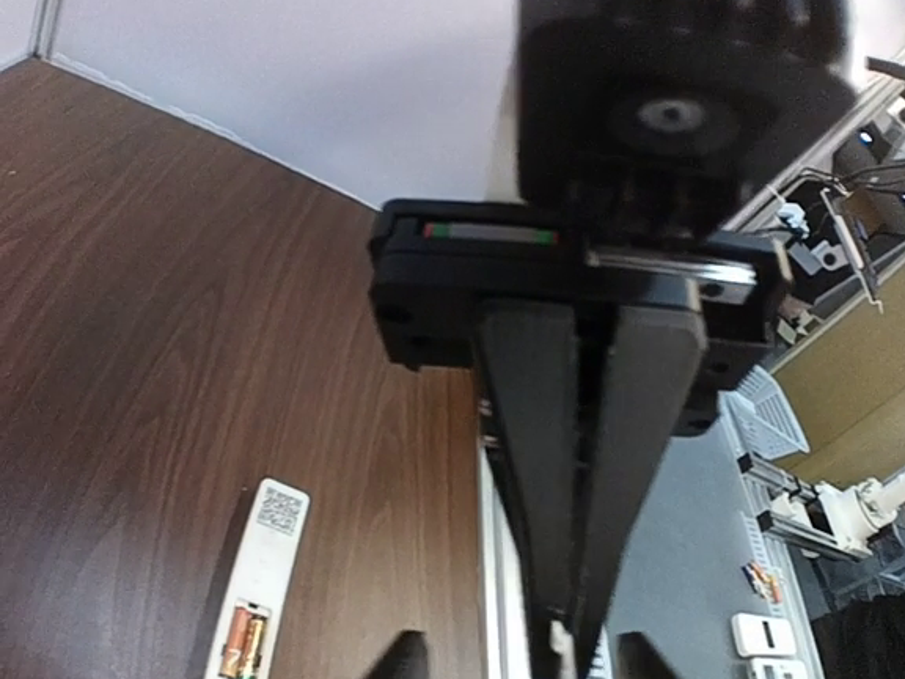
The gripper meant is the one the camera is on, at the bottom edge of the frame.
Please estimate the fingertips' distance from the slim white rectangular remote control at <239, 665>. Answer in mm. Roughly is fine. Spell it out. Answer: Two hundred forty-one millimetres
